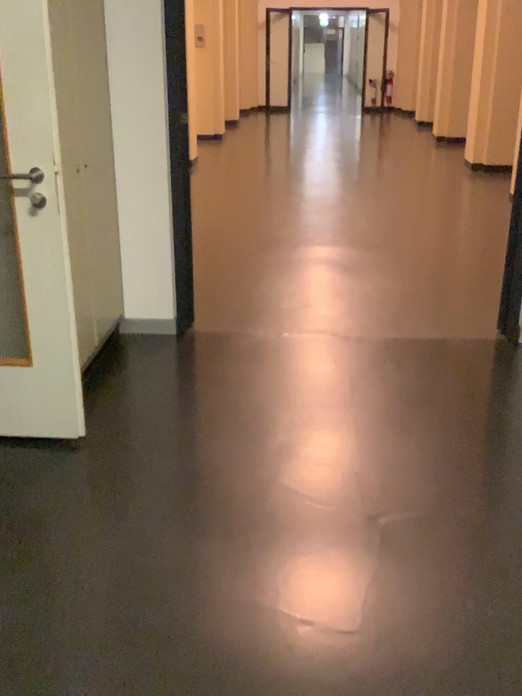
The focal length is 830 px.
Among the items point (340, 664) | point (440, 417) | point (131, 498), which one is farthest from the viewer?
point (440, 417)

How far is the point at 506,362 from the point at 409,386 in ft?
1.87

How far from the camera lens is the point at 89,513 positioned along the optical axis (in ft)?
8.72

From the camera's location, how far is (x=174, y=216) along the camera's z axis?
13.7 feet

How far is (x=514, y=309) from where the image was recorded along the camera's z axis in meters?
4.19

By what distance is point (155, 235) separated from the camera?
419 centimetres

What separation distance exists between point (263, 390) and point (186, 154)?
128cm

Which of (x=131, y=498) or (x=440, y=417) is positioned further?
(x=440, y=417)

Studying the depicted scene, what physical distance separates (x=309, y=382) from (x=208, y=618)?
1.66 m

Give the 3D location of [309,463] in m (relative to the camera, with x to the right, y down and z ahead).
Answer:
(0.18, 0.42, 2.98)

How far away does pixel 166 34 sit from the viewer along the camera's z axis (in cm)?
388

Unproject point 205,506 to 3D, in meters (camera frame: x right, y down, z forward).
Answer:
(-0.18, 0.52, 2.71)

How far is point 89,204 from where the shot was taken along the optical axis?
3.98 metres

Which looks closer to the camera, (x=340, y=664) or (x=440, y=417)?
(x=340, y=664)

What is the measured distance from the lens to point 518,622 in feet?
7.06

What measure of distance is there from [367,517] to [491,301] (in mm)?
2455

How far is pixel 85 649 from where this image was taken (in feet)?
6.76

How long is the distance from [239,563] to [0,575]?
2.22 ft

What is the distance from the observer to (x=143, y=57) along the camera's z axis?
4.00 metres

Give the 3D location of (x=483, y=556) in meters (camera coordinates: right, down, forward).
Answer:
(0.66, 0.62, 2.43)

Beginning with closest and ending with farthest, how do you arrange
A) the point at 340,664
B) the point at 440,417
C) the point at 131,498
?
the point at 340,664, the point at 131,498, the point at 440,417

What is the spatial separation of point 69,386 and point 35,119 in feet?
3.11
